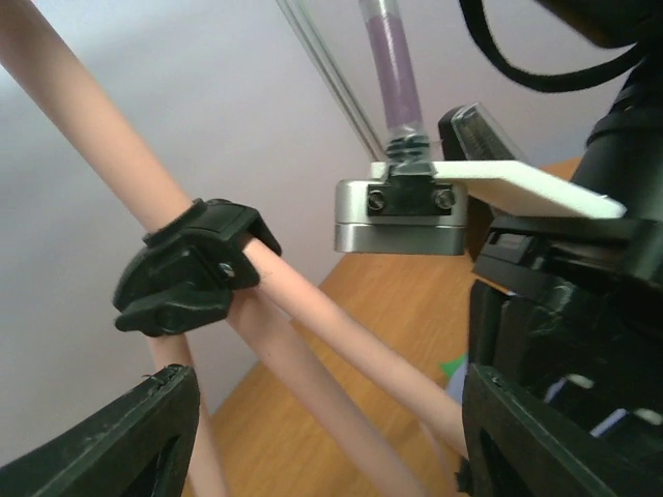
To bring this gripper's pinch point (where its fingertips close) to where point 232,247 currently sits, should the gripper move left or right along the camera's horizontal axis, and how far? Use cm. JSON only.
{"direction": "left", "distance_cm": 3.2}

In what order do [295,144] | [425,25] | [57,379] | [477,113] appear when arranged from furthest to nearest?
[295,144]
[425,25]
[57,379]
[477,113]

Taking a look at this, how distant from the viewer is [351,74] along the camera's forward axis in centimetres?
80.8

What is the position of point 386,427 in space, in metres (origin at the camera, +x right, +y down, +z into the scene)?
(0.060, 0.185, 0.411)

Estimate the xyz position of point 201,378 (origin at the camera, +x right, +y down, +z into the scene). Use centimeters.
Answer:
(-19.1, 20.0, 60.7)

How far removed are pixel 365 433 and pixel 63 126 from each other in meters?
0.168

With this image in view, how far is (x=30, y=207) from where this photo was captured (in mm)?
490

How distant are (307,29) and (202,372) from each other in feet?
2.138

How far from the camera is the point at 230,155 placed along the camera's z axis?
67.2cm

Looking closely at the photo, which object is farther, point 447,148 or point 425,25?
point 425,25

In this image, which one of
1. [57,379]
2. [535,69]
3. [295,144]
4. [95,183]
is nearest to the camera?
[57,379]

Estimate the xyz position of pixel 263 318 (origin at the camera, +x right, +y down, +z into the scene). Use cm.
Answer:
(-2.5, 2.9, 16.0)

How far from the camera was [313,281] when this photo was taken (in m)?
0.758

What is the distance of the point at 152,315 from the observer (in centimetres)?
12.7

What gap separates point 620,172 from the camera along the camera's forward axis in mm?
119

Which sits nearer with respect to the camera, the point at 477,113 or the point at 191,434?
the point at 191,434

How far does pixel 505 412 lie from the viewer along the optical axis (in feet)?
0.239

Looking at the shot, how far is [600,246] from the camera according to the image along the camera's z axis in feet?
0.338

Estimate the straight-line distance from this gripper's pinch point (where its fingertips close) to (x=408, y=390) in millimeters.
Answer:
52

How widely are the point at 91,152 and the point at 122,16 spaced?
580 millimetres

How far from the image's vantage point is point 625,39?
0.118 meters

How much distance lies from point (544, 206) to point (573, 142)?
0.634 meters

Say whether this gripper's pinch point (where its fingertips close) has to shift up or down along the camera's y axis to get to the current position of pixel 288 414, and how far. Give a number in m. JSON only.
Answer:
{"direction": "down", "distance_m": 0.182}

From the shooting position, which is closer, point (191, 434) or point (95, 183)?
point (191, 434)

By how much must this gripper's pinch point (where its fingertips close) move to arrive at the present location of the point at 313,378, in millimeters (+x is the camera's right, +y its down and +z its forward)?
(-7, 22, 74)

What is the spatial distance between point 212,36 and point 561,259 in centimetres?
70.5

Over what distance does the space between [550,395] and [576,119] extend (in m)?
0.641
